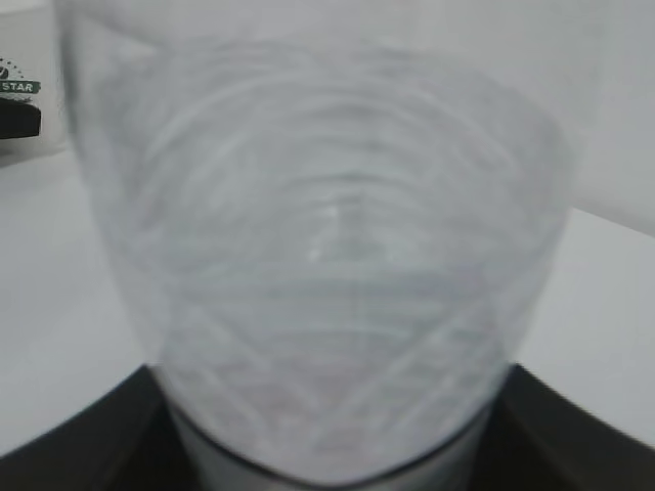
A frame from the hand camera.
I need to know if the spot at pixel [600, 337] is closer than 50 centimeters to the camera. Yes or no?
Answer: yes
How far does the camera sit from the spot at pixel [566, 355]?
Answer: 30.1 centimeters
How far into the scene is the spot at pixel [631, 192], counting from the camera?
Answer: 39.6 centimeters
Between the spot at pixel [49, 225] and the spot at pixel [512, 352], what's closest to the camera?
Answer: the spot at pixel [512, 352]
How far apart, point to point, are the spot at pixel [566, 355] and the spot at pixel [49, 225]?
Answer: 35.2 centimeters
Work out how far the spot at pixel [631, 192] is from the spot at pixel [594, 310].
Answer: 12.0 centimeters
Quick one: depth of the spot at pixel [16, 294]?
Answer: 30.2 centimeters
